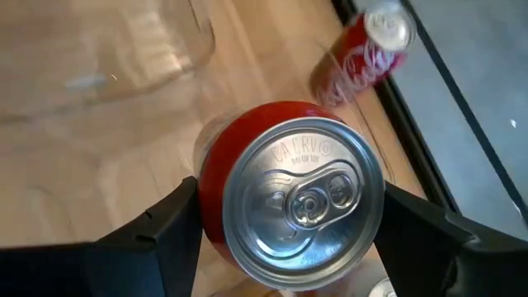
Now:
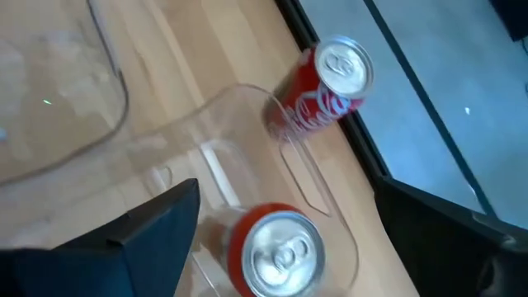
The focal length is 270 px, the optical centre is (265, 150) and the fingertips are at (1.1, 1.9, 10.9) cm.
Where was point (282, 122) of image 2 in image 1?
[327, 84]
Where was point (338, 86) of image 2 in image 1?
[383, 41]
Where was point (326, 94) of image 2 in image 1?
[372, 49]
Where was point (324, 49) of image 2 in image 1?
[372, 11]
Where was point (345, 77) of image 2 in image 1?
[389, 34]
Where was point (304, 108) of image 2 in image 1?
[350, 65]
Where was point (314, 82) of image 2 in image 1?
[362, 39]
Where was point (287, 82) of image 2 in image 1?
[335, 46]
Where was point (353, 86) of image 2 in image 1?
[397, 42]
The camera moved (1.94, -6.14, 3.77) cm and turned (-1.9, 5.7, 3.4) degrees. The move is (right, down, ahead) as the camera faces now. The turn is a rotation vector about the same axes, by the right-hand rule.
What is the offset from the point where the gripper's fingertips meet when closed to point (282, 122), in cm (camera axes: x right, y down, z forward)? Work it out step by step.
In image 1: (327, 84)
Lens distortion: small
Corrected for the turn = (327, 84) rotated by (1.9, -5.7, -3.4) degrees = (295, 73)
Parallax in y = 73 - 122 = -49 px
Pixels from centre = 73 - 150 = -77 px
Depth = (focal length · move down - pixels from centre · move ahead) / parallax = (270 · (-6.14) - (-77) · 3.77) / (-49) = (-1657.8 - (-290.29)) / (-49) = -1367.51 / (-49) = 27.9 cm
Right of the camera = (x - centre x) · depth / focal length = (282 - 265) · 27.9 / 270 = 1.8 cm
Down from the camera = (y - centre y) · depth / focal length = (122 - 150) · 27.9 / 270 = -2.9 cm
From the fingertips = (right, down, depth) - fingertips = (1.8, -2.9, 27.9) - (1.1, 1.9, 10.9) = (0.7, -4.8, 17.0) cm
Would closing now pinch that exact spot? no
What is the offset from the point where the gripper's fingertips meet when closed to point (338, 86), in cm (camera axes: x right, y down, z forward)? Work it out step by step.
In image 1: (383, 41)
Lens distortion: small
Corrected for the turn = (383, 41) rotated by (1.9, -5.7, -3.4) degrees = (347, 29)
Parallax in y = 29 - 86 = -57 px
Pixels from centre = 29 - 150 = -121 px
Depth = (focal length · move down - pixels from centre · move ahead) / parallax = (270 · (-6.14) - (-121) · 3.77) / (-57) = (-1657.8 - (-456.17)) / (-57) = -1201.63 / (-57) = 21.1 cm
Right of the camera = (x - centre x) · depth / focal length = (338 - 265) · 21.1 / 270 = 5.7 cm
Down from the camera = (y - centre y) · depth / focal length = (86 - 150) · 21.1 / 270 = -5.0 cm
From the fingertips = (right, down, depth) - fingertips = (5.7, -5.0, 21.1) - (1.1, 1.9, 10.9) = (4.6, -6.9, 10.2) cm
Would closing now pinch that exact spot? no
